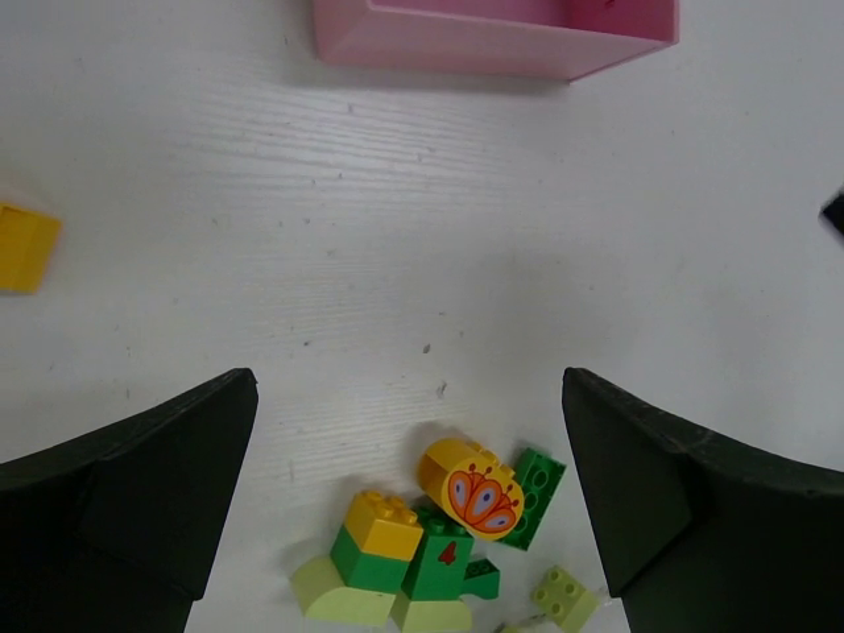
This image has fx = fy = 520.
Question: how far sideways is the yellow brick at 383,526 from the tool tip
Measure in millimeters. Use signs: + is left.
Answer: +17

Question: Would moving the gripper 360 mm in its pointing direction leave it still before the pink tray at 567,40? Return a boolean.
Answer: False

Question: From fingertips to the dark green brick at 361,570, what's the distance (millimeters)?
Answer: 165

Question: How much farther forward along the gripper's pointing direction is the yellow brick at 383,526 than the fingertips (millimeters)?
Answer: 6

Question: Do I correct left or right to get aligned with the pink tray at 567,40?
Answer: right

